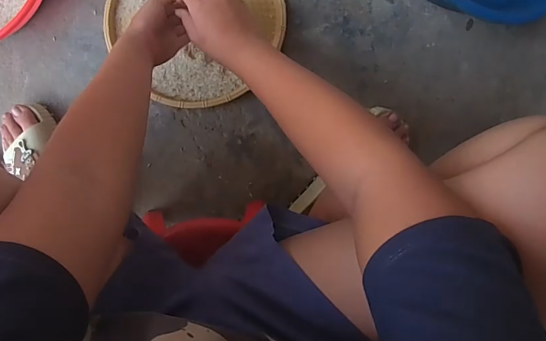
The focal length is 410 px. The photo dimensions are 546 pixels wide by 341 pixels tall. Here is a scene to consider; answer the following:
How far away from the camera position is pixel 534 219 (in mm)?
234

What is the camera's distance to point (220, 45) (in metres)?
0.438

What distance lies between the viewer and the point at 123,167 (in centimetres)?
31.3

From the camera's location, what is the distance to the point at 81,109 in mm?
316

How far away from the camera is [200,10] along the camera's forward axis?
438 mm

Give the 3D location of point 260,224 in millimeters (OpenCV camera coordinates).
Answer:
(-13, 60, 450)

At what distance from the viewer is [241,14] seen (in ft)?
1.470

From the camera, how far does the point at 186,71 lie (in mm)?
577

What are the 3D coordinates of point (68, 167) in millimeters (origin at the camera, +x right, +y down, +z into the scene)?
(-148, 0, 275)

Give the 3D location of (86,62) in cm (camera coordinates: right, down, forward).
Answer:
(-28.5, -16.3, 56.9)

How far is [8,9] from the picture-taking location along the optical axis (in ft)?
1.697

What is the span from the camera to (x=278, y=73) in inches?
15.12
